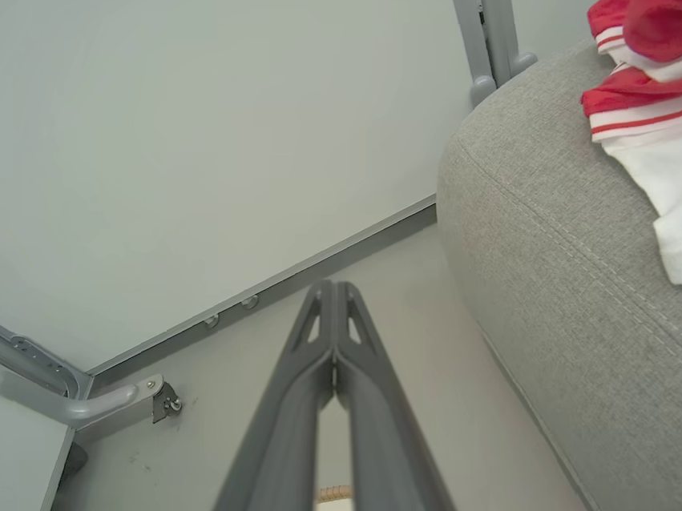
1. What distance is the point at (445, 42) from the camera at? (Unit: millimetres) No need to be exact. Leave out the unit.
573
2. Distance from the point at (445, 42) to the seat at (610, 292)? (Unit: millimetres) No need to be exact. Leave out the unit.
489
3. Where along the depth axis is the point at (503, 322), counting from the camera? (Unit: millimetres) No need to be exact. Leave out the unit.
313
